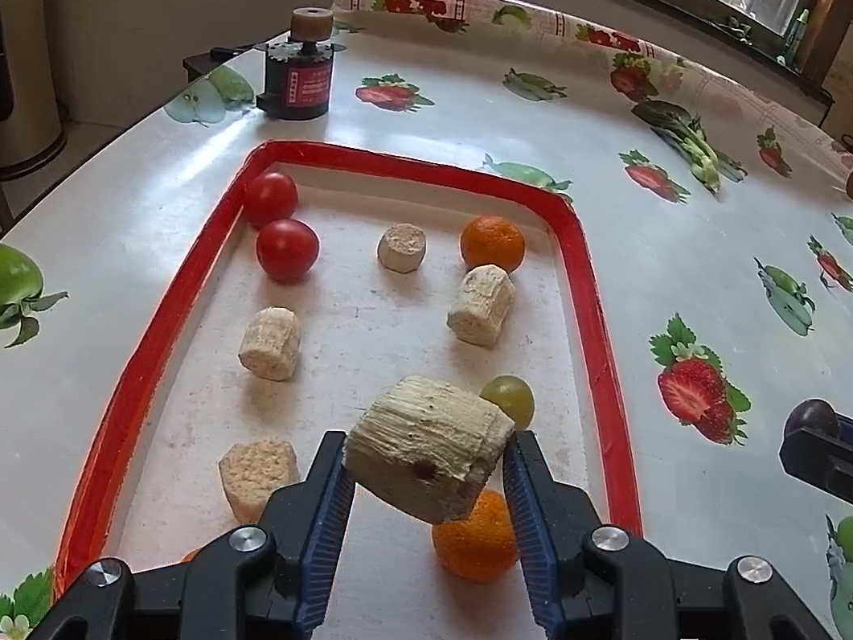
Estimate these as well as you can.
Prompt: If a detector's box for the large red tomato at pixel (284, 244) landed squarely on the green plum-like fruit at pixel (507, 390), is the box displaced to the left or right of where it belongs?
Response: right

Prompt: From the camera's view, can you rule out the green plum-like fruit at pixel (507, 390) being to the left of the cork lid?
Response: yes

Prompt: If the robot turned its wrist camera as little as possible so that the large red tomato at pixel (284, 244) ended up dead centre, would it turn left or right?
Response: left

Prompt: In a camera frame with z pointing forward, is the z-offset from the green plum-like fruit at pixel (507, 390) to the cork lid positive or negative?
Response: positive

